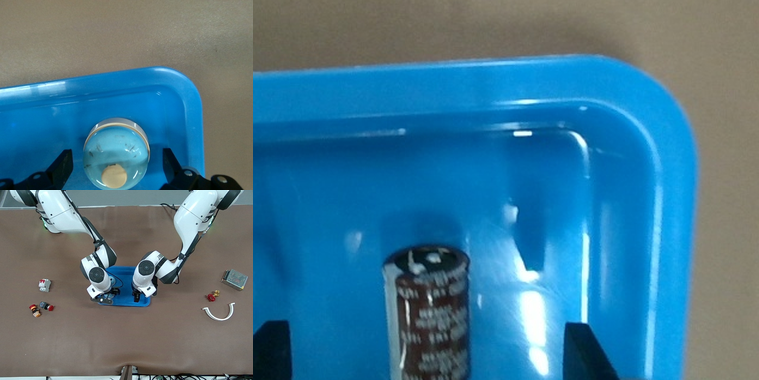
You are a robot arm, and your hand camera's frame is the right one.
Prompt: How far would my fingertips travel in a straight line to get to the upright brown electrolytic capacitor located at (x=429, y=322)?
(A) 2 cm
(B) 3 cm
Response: A

